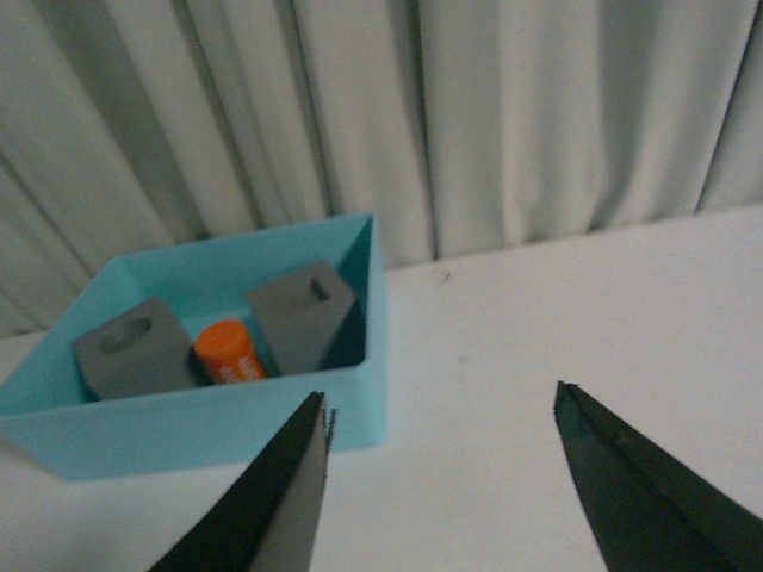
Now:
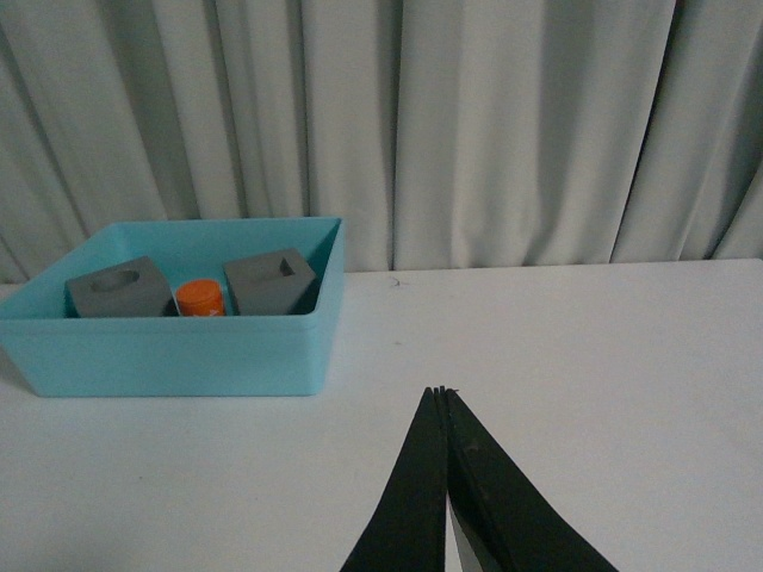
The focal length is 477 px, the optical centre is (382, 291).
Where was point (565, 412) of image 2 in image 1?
[693, 433]
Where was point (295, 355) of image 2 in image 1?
[349, 410]
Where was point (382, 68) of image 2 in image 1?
[396, 21]
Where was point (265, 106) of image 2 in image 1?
[261, 95]
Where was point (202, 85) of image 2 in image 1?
[180, 82]
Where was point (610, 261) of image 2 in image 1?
[698, 210]
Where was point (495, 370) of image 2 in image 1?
[589, 381]
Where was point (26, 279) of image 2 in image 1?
[37, 327]
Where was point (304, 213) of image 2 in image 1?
[326, 209]
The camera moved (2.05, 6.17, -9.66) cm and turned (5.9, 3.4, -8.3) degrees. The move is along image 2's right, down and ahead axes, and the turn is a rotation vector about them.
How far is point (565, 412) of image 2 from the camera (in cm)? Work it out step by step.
In image 1: (693, 433)
Lens distortion: small
With the camera's turn undone = (693, 433) rotated by (-5.9, -3.4, 8.3) degrees = (639, 524)
Parallax in y = 524 − 412 = 112 px
Pixels from centre = 524 − 291 = 233 px
Depth = (focal length × move down − pixels from centre × move ahead) / parallax = (477 × 6.17 − 233 × (-9.66)) / 112 = (2943.09 − (-2250.78)) / 112 = 5193.87 / 112 = 46.4 cm
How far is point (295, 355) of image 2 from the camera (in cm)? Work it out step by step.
In image 1: (349, 410)
Lens distortion: small
With the camera's turn undone = (349, 410) rotated by (-5.9, -3.4, 8.3) degrees = (298, 456)
Parallax in y = 456 − 355 = 101 px
Pixels from centre = 456 − 291 = 165 px
Depth = (focal length × move down − pixels from centre × move ahead) / parallax = (477 × 6.17 − 165 × (-9.66)) / 101 = (2943.09 − (-1593.9)) / 101 = 4536.99 / 101 = 44.9 cm
